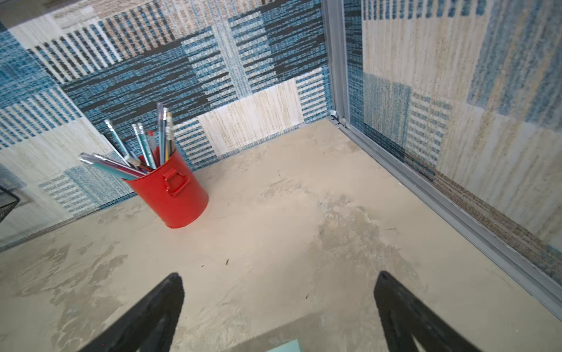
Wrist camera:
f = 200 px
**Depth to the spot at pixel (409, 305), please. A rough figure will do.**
Approximately 7 centimetres.

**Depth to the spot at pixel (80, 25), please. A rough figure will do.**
Approximately 36 centimetres.

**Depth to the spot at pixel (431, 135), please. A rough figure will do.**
Approximately 30 centimetres.

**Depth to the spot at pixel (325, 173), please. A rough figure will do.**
Approximately 38 centimetres.

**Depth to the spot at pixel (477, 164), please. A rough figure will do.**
Approximately 25 centimetres.

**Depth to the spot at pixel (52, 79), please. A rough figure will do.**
Approximately 38 centimetres.

